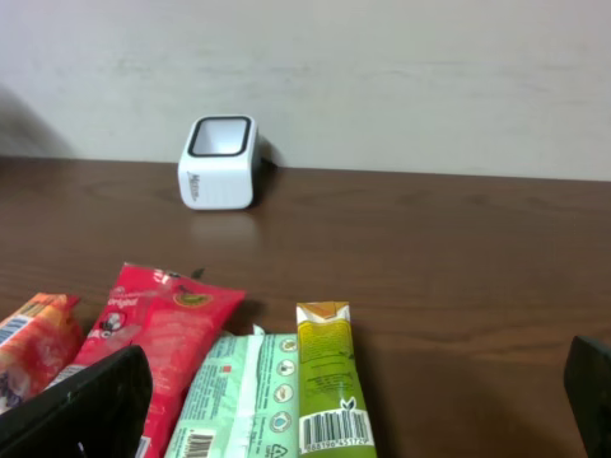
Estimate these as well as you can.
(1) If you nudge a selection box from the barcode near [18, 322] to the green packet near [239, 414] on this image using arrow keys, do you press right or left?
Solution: right
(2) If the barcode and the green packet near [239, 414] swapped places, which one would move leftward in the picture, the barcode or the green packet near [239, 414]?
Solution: the green packet
